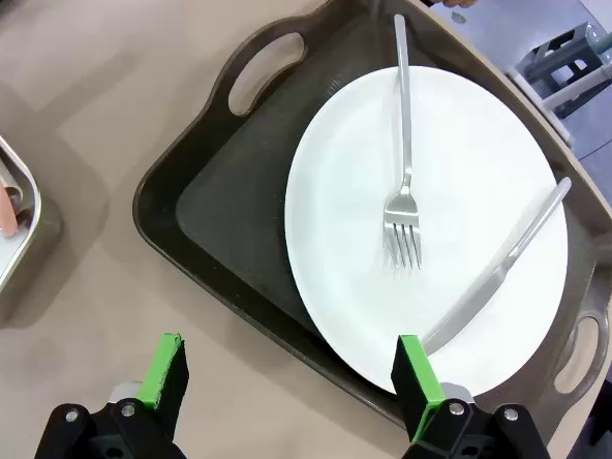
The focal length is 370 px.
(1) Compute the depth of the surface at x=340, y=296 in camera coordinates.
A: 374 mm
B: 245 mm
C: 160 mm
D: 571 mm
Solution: B
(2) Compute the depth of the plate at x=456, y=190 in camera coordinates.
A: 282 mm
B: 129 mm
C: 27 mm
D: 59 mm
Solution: A
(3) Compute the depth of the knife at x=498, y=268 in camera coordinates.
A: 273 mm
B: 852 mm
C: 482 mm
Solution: A
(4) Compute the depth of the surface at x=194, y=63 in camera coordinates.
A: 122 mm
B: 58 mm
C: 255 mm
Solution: C
